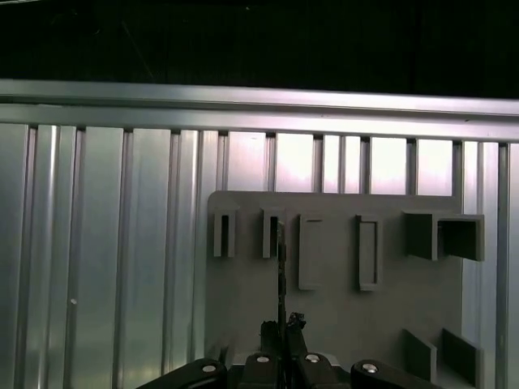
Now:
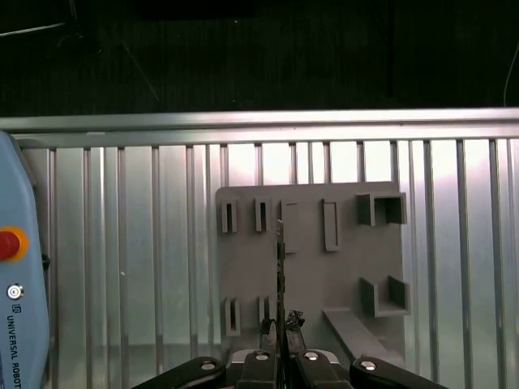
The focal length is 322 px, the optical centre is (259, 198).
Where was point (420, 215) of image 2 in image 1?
[489, 246]
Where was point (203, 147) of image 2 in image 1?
[194, 133]
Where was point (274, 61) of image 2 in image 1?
[287, 54]
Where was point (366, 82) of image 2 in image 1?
[386, 83]
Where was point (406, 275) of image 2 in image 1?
[466, 329]
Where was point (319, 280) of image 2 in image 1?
[345, 330]
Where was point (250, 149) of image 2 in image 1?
[260, 140]
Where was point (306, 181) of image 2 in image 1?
[335, 190]
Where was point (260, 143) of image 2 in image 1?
[274, 132]
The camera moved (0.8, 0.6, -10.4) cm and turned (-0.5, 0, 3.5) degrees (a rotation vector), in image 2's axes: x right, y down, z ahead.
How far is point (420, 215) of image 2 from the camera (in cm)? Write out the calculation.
Same point in image 1: (489, 246)
Lens distortion: small
With the camera's turn undone = (489, 246) rotated by (0.5, 0, -3.5) degrees = (491, 229)
Shift in x = 491 - 420 = 71 px
Pixels from centre = 491 - 259 = 232 px
Depth = (focal length * move right - pixels from centre * move ahead) / shift = (322 * 0.8 - 232 * (-10.4)) / 71 = (257.6 - (-2412.8)) / 71 = 2670.4 / 71 = 37.6 cm
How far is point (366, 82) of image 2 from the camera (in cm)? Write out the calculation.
Same point in image 1: (386, 83)
Lens distortion: small
With the camera's turn undone = (386, 83) rotated by (0.5, 0, -3.5) degrees = (379, 72)
Shift in x = 379 - 366 = 13 px
Pixels from centre = 379 - 259 = 120 px
Depth = (focal length * move right - pixels from centre * move ahead) / shift = (322 * 0.8 - 120 * (-10.4)) / 13 = (257.6 - (-1248)) / 13 = 1505.6 / 13 = 115.8 cm
